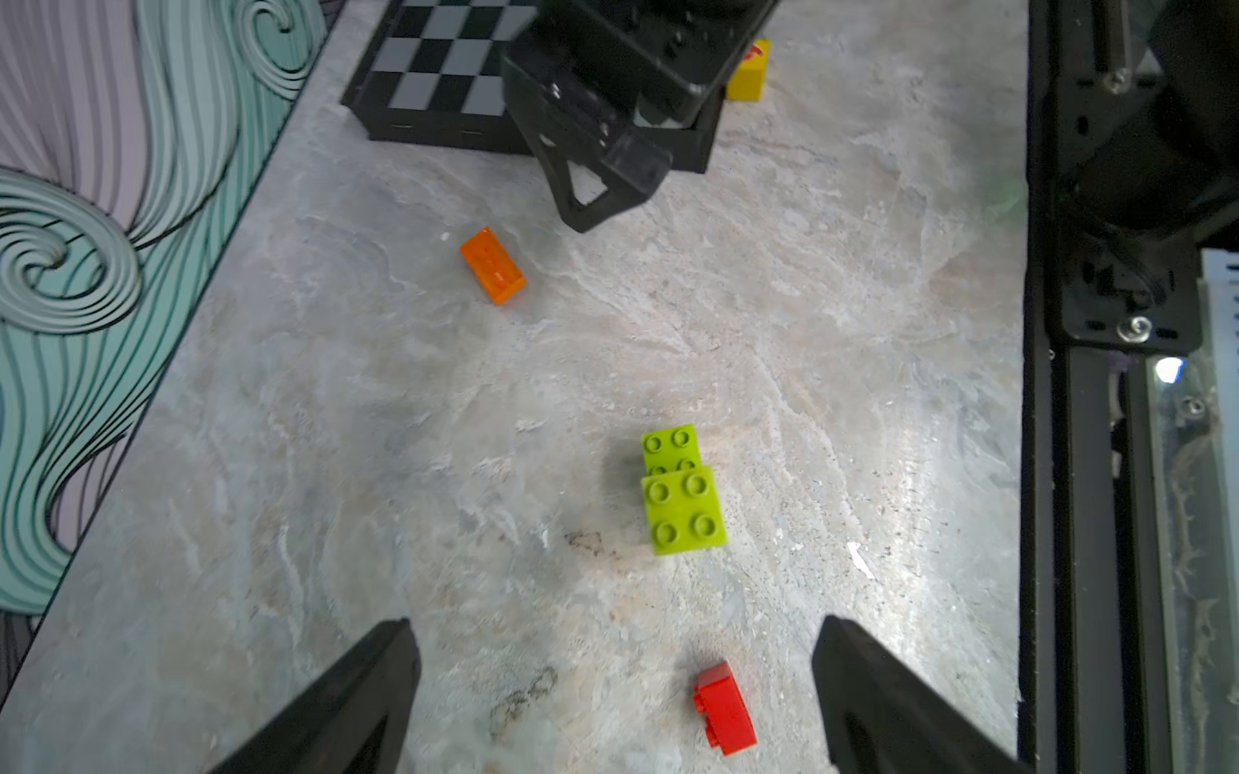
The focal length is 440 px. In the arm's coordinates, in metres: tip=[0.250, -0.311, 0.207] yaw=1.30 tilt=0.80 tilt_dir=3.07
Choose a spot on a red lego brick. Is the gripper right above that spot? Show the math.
Red lego brick: at (716, 697)
Where the gripper would land: (676, 575)
Offset right in the picture ≈ 0.021 m
Offset up in the picture ≈ -0.056 m
Picture right, in the arm's axes = (cos(yaw), sin(yaw)) = (cos(1.30), sin(1.30)) = (0.267, 0.964)
Picture up, in the arm's axes = (-sin(yaw), cos(yaw)) = (-0.964, 0.267)
Move = offset right × picture right + offset up × picture up = 0.021 × (0.267, 0.964) + (-0.056) × (-0.964, 0.267) = (0.060, 0.005) m
New position = tip + move = (0.250, -0.311) + (0.060, 0.005) = (0.310, -0.306) m
Distance to move = √(0.060² + 0.005²) = 0.060 m
Lined up (within 0.02 m)? 0.060 ≥ 0.02, so no
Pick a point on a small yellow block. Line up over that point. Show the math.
Small yellow block: at (742, 92)
Where the gripper would land: (676, 575)
Offset right in the picture ≈ 0.076 m
Offset up in the picture ≈ 0.362 m
Picture right, in the arm's axes = (cos(yaw), sin(yaw)) = (cos(1.30), sin(1.30)) = (0.267, 0.964)
Picture up, in the arm's axes = (-sin(yaw), cos(yaw)) = (-0.964, 0.267)
Move = offset right × picture right + offset up × picture up = 0.076 × (0.267, 0.964) + 0.362 × (-0.964, 0.267) = (-0.329, 0.170) m
New position = tip + move = (0.250, -0.311) + (-0.329, 0.170) = (-0.079, -0.141) m
Distance to move = √((-0.329)² + 0.170²) = 0.370 m
Lined up before moving (within 0.02 m)? 0.370 ≥ 0.02, so no
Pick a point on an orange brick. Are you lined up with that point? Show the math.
Orange brick: at (501, 278)
Where the gripper would land: (676, 575)
Offset right in the picture ≈ -0.133 m
Offset up in the picture ≈ 0.217 m
Picture right, in the arm's axes = (cos(yaw), sin(yaw)) = (cos(1.30), sin(1.30)) = (0.267, 0.964)
Picture up, in the arm's axes = (-sin(yaw), cos(yaw)) = (-0.964, 0.267)
Move = offset right × picture right + offset up × picture up = -0.133 × (0.267, 0.964) + 0.217 × (-0.964, 0.267) = (-0.245, -0.070) m
New position = tip + move = (0.250, -0.311) + (-0.245, -0.070) = (0.005, -0.381) m
Distance to move = √((-0.245)² + (-0.070)²) = 0.255 m
Lined up (within 0.02 m)? 0.255 ≥ 0.02, so no
